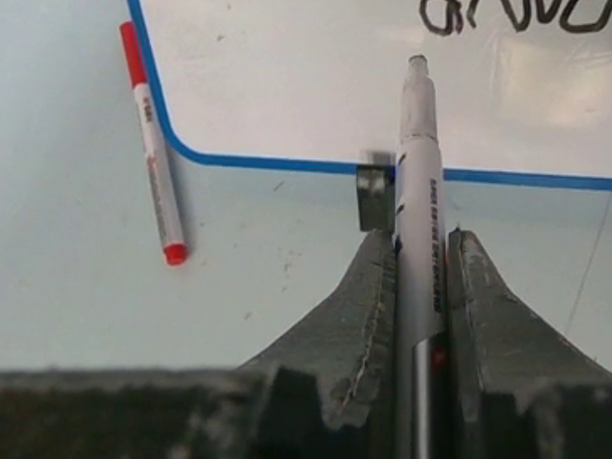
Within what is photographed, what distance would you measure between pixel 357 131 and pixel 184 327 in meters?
0.123

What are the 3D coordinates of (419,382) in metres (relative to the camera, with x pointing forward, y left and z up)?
(0.105, -0.017, -0.022)

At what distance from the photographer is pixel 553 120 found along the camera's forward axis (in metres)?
0.272

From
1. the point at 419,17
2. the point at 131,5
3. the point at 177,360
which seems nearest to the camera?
the point at 419,17

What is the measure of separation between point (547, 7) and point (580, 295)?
11.9 centimetres

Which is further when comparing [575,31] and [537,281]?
[537,281]

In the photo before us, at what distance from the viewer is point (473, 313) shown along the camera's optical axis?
97 mm

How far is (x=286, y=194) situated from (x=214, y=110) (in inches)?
2.06

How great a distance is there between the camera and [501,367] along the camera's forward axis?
7.9 cm

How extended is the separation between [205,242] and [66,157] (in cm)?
10.2

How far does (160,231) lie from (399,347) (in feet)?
0.877

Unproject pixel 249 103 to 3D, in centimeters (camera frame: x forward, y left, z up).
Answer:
(32.7, 2.4, 5.6)

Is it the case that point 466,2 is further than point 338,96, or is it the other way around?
point 338,96

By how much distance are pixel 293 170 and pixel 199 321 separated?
83mm

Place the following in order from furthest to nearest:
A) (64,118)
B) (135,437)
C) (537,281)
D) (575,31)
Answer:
(64,118) → (537,281) → (575,31) → (135,437)

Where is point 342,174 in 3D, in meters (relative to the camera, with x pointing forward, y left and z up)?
(0.328, -0.017, 0.025)

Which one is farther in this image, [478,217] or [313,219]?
[313,219]

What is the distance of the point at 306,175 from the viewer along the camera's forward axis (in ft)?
1.158

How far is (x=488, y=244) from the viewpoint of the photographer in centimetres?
31.1

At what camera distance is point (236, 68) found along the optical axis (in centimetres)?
32.0

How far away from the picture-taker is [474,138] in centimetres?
29.1

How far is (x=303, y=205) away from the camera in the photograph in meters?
0.349

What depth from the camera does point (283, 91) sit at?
31.7 cm
